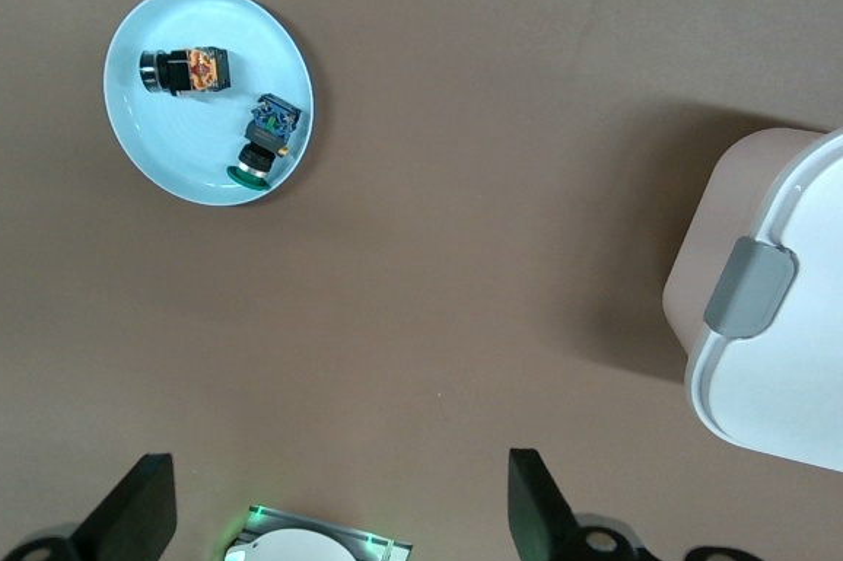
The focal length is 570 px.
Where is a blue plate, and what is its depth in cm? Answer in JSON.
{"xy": [183, 140], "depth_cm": 51.3}
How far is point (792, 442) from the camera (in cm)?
38.8
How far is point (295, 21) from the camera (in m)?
0.47
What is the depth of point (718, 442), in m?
0.57
